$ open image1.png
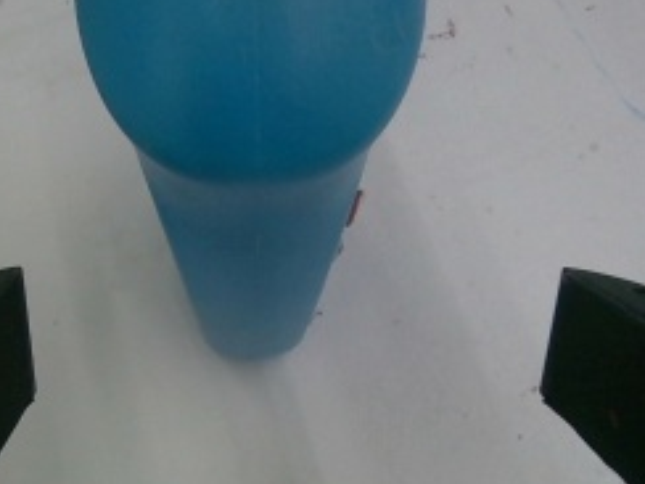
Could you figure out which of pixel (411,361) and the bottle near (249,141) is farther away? pixel (411,361)
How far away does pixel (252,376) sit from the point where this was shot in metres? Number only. 0.221
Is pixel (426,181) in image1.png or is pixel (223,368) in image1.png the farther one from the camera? pixel (426,181) in image1.png
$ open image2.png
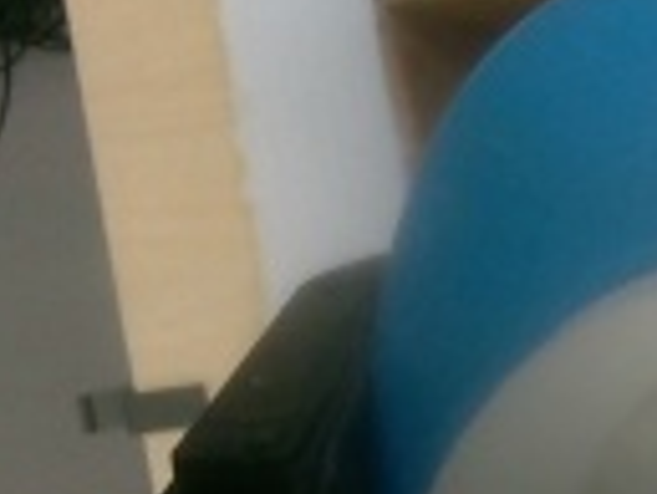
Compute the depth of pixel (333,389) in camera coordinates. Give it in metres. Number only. 0.081
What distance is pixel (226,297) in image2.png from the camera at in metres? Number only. 0.569
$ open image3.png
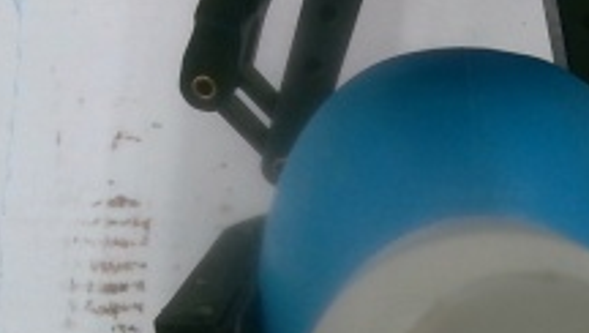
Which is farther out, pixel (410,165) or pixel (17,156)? pixel (17,156)
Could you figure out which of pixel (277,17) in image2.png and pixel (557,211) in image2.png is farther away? pixel (277,17) in image2.png
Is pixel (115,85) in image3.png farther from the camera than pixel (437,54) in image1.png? Yes.
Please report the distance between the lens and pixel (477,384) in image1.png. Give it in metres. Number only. 0.230
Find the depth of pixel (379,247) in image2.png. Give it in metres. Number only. 0.521
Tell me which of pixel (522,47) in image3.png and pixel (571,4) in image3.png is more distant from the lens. pixel (522,47) in image3.png
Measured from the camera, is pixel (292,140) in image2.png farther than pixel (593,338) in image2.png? Yes.
